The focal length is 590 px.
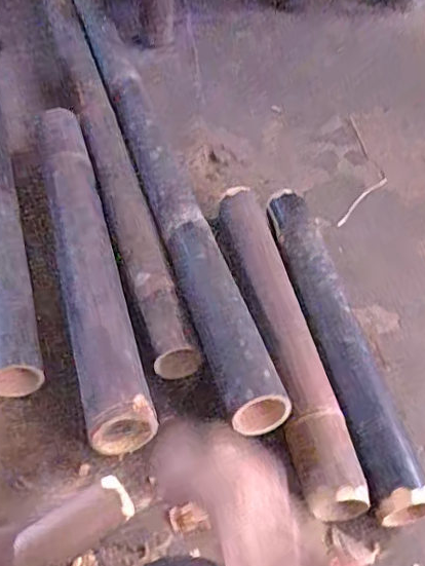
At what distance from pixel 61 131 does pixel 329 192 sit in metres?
0.512

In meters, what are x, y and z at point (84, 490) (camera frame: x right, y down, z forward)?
(-0.141, 0.229, 0.641)

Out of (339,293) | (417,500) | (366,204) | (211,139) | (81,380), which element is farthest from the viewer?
(211,139)

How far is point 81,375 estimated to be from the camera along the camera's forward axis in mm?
733

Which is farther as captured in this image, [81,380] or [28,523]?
[81,380]

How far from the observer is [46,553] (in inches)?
23.62

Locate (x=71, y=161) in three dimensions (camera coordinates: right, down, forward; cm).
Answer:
(-24.2, -20.7, 102.3)

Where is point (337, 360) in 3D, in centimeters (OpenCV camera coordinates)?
(16.4, 10.1, 76.8)

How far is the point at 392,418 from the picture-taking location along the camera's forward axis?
0.734 meters

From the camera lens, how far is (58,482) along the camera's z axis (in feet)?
2.242

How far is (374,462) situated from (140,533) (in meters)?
0.298

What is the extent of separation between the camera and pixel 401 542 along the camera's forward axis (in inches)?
25.40

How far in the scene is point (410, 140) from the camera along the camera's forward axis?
125.0 centimetres

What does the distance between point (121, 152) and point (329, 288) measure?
519 millimetres

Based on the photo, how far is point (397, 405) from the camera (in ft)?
2.448

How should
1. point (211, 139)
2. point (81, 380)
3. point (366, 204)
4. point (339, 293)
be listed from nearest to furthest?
point (81, 380)
point (339, 293)
point (366, 204)
point (211, 139)

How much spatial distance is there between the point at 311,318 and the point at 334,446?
195 millimetres

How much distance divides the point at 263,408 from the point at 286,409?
0.096 feet

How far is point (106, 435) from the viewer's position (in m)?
0.675

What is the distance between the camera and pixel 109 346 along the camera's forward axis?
737mm

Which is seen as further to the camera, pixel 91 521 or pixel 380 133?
pixel 380 133

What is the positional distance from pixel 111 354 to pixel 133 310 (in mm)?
123

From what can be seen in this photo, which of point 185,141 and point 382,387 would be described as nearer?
point 382,387
